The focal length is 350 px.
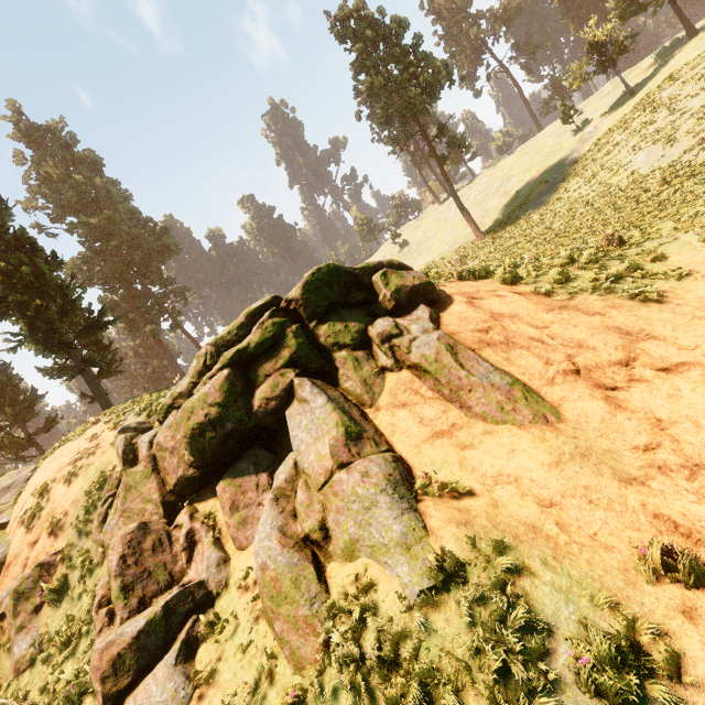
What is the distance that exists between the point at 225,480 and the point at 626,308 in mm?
10726

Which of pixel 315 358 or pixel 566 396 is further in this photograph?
pixel 315 358

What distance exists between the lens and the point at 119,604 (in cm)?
777

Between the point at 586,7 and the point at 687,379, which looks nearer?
the point at 687,379

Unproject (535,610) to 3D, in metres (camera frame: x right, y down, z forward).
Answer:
(2.18, 3.07, 4.18)

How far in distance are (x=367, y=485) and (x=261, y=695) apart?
3656 mm

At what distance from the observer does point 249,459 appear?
9.27 m

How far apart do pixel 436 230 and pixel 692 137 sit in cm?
3304

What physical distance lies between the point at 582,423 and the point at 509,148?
8515 centimetres

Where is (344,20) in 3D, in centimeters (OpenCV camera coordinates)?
(-72, -2910, 3089)

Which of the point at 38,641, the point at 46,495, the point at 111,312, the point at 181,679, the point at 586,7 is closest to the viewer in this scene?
the point at 181,679

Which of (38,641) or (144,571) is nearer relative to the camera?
(144,571)

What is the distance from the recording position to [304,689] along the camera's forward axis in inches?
201

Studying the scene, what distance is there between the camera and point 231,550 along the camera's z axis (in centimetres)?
852

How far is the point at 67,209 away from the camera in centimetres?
4091

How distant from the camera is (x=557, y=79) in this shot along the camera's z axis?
57500 mm

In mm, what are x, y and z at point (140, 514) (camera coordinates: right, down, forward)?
(-6034, 4624, 10031)

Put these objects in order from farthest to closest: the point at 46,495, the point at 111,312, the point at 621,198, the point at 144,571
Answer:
the point at 111,312, the point at 621,198, the point at 46,495, the point at 144,571

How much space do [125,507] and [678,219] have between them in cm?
1989

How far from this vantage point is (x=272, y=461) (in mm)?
9227

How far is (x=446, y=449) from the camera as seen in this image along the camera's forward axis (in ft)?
23.1

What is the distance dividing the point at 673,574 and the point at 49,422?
129ft

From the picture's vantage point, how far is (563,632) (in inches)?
156
